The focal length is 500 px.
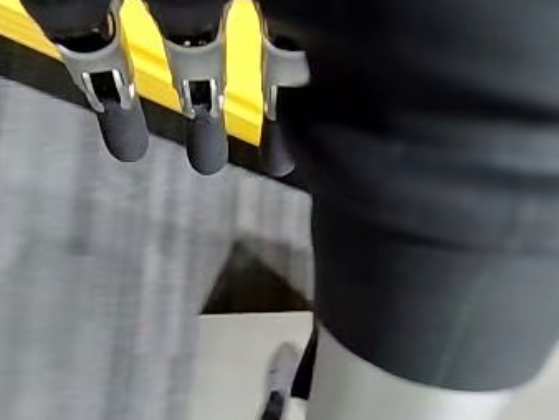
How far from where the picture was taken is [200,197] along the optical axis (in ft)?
2.572

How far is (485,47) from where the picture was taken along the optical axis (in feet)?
0.172

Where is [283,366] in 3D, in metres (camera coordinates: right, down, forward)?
(0.004, 0.180, 0.553)

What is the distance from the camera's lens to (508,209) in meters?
0.056

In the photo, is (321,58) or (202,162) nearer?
(321,58)

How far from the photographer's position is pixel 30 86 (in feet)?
2.115

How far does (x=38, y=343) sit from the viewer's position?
0.575 meters

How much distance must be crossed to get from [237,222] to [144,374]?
290 mm

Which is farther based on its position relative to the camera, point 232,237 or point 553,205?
point 232,237

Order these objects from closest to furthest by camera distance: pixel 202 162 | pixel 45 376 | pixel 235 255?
1. pixel 202 162
2. pixel 45 376
3. pixel 235 255

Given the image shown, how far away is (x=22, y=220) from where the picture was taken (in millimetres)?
596

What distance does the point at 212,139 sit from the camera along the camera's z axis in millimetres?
187

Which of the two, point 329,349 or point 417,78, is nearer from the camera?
point 417,78

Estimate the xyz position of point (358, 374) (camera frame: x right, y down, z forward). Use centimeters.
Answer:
(1.2, 2.6, 7.6)

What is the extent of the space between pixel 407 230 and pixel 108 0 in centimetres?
6.4

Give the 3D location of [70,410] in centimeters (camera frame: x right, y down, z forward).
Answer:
(-26.1, 24.8, 58.0)

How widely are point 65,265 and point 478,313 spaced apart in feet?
2.068

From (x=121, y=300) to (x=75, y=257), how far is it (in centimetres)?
8.3

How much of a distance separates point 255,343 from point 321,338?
1.781 feet

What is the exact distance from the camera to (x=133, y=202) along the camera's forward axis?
0.703 meters

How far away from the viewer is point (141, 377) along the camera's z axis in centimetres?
65.0

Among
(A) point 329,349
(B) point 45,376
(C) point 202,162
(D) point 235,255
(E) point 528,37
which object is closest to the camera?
(E) point 528,37

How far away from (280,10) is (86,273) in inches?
24.66
